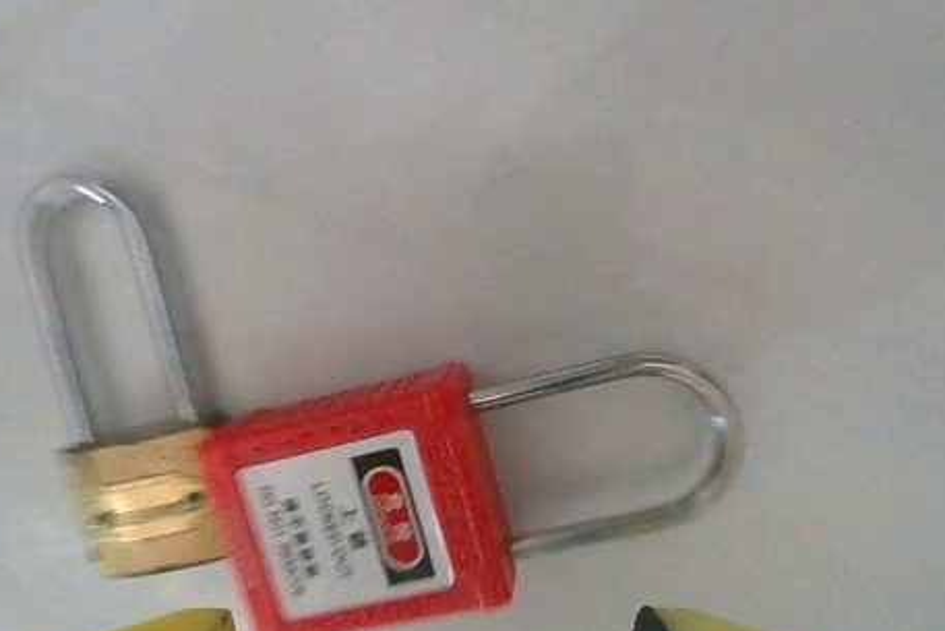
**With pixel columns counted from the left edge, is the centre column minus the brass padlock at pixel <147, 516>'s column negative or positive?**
positive

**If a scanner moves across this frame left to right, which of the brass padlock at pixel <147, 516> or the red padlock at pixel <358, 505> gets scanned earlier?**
the brass padlock

